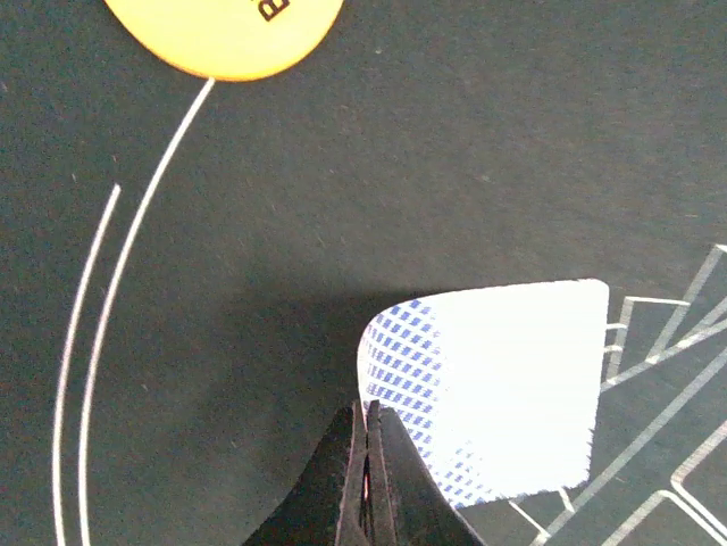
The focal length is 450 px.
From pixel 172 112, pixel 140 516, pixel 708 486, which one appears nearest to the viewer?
pixel 172 112

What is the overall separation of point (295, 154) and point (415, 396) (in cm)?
6.2

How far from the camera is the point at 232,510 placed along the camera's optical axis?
0.371 ft

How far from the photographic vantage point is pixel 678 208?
11.3cm

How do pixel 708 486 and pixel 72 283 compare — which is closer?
pixel 72 283

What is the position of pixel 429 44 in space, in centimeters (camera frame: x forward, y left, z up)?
(9.4, -1.4, 4.9)

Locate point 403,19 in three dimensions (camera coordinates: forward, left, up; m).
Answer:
(0.092, -0.008, 0.053)

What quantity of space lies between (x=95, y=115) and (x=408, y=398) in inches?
3.56

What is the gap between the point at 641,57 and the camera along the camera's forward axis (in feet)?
0.334

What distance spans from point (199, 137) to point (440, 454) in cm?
9.3

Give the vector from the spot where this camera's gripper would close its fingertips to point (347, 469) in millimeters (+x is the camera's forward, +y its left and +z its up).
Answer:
(-28, 3, 4)

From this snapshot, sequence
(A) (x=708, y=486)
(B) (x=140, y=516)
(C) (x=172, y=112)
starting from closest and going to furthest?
(C) (x=172, y=112)
(B) (x=140, y=516)
(A) (x=708, y=486)

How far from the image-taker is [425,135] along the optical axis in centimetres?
9.8

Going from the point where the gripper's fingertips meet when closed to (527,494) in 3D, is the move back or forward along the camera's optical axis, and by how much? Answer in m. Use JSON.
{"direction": "forward", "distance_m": 0.030}

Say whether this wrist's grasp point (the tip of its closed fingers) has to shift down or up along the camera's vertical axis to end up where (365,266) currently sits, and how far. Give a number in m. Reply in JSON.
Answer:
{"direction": "up", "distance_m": 0.035}

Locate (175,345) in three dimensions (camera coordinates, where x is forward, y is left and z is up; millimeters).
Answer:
(101, 43, -16)

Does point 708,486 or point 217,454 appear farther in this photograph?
point 708,486

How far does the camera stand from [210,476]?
4.33 inches

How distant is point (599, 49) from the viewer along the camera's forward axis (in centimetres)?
10.0

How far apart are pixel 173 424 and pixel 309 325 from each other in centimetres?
4.0

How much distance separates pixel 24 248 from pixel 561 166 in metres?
0.120

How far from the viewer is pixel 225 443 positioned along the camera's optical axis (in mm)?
108

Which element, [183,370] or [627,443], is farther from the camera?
[627,443]

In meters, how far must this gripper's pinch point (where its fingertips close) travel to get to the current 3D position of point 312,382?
0.020

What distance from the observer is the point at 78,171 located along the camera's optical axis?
0.089m

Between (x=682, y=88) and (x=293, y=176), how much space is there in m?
0.094

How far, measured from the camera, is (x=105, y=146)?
0.292 ft
